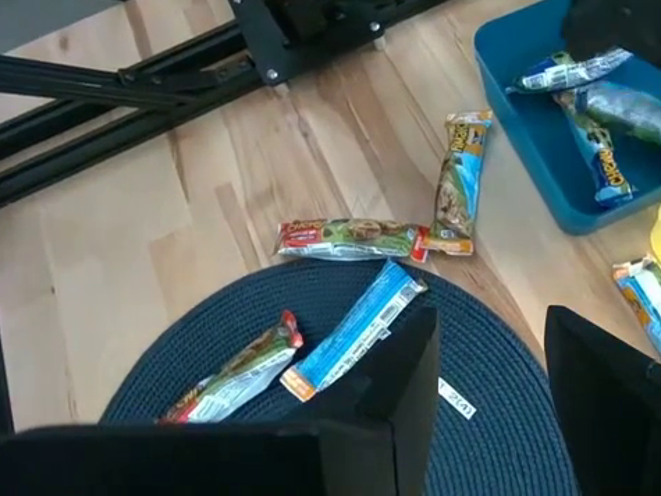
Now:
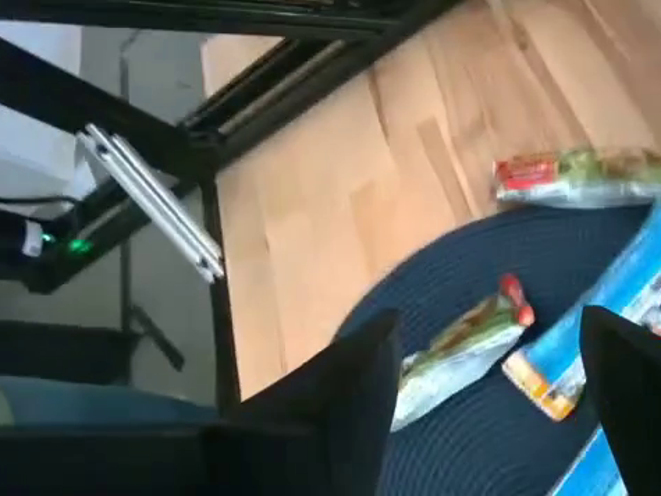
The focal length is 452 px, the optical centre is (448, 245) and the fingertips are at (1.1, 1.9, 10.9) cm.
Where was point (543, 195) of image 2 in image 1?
[314, 251]
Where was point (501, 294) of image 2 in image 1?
[281, 325]
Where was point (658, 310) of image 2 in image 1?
[385, 330]
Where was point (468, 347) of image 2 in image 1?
[253, 367]
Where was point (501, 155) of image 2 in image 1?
[285, 218]
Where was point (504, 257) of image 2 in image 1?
[283, 297]
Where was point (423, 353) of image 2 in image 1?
[216, 375]
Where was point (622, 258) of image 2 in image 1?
[364, 297]
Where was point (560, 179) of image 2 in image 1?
[325, 240]
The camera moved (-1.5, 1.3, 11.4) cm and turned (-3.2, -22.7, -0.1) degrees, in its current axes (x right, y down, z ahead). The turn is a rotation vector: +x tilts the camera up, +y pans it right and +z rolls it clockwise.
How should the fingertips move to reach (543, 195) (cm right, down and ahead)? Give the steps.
Match in image 1: (314, 251)
Lens distortion: small
Corrected for the turn = (314, 251) rotated by (3.2, 22.7, 0.1) degrees = (497, 226)
Disparity in x = 497 − 543 = -46 px
Pixels from centre = 497 − 448 = 49 px
Depth = (focal length × move right − pixels from centre × move ahead) / disparity = (452 × (-1.5) − 49 × 11.4) / (-46) = (-678 − 558.6) / (-46) = -1236.6 / (-46) = 26.9 cm
Right of the camera = (x − centre x) × depth / focal length = (543 − 448) × 26.9 / 452 = 5.7 cm
Down from the camera = (y − centre y) × depth / focal length = (195 − 245) × 26.9 / 452 = -3.0 cm
Offset = (right, down, depth) − fingertips = (5.7, -3.0, 26.9) − (1.1, 1.9, 10.9) = (4.6, -4.9, 16.0) cm
Between the fingers? no
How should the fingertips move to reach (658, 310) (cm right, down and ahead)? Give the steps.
Match in image 1: (385, 330)
Lens distortion: small
Corrected for the turn = (385, 330) rotated by (3.2, 22.7, 0.1) degrees = (567, 306)
Disparity in x = 567 − 658 = -91 px
Pixels from centre = 567 − 448 = 119 px
Depth = (focal length × move right − pixels from centre × move ahead) / disparity = (452 × (-1.5) − 119 × 11.4) / (-91) = (-678 − 1356.6) / (-91) = -2034.6 / (-91) = 22.4 cm
Right of the camera = (x − centre x) × depth / focal length = (658 − 448) × 22.4 / 452 = 10.4 cm
Down from the camera = (y − centre y) × depth / focal length = (310 − 245) × 22.4 / 452 = 3.2 cm
Offset = (right, down, depth) − fingertips = (10.4, 3.2, 22.4) − (1.1, 1.9, 10.9) = (9.3, 1.3, 11.5) cm
Between the fingers? no
